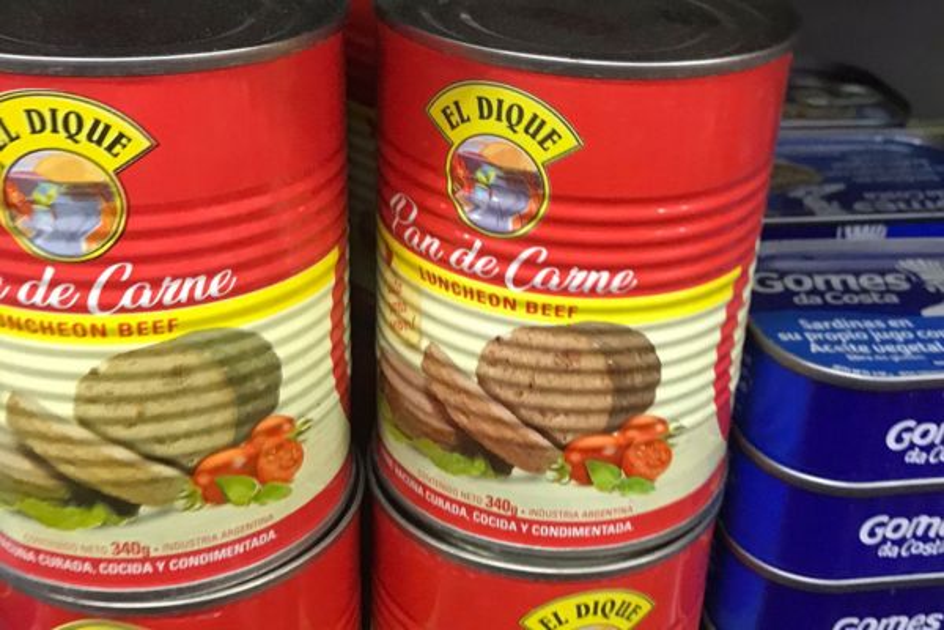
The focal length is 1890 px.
Estimate the camera's range to the can lid rim located at 534,561.
A: 189 mm
B: 402 mm
C: 41 mm
D: 88 mm
B
